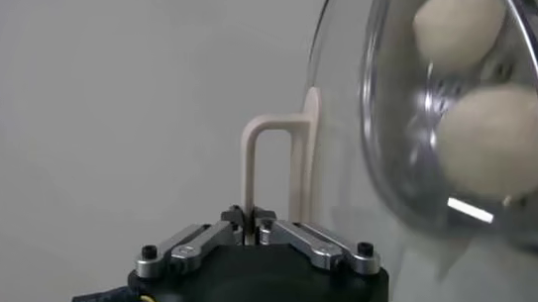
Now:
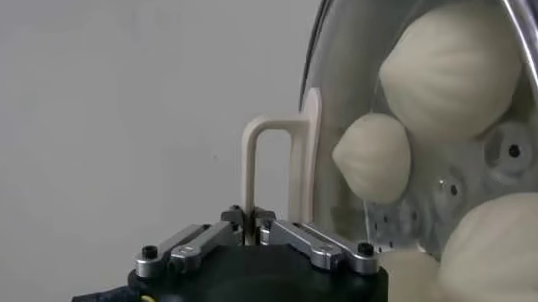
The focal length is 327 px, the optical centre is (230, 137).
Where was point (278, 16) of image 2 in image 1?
out of view
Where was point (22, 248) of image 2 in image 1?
[57, 146]
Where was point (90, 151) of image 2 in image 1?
[136, 53]
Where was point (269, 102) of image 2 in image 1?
[321, 18]
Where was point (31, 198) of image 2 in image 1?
[71, 96]
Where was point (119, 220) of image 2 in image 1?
[156, 127]
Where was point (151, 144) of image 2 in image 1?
[198, 50]
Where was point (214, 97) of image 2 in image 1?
[267, 8]
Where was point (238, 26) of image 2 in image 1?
out of view
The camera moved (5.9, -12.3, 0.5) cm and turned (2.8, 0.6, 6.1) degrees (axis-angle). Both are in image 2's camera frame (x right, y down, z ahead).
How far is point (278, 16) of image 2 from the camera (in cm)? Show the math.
Match in image 1: out of view, so can't triangulate
Estimated depth: about 50.0 cm
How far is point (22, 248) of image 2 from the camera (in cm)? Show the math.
Match in image 1: (57, 146)
Lens distortion: small
Without the rotation = (57, 146) rotated by (-2.8, -0.6, -6.1) degrees = (55, 181)
Disparity in y = 181 - 248 = -67 px
Pixels from centre = 181 - 137 = 44 px
Depth = (focal length * move down - pixels from centre * move ahead) / disparity = (327 * (-12.3) - 44 * 0.5) / (-67) = (-4022.1 - 22) / (-67) = -4044.1 / (-67) = 60.4 cm
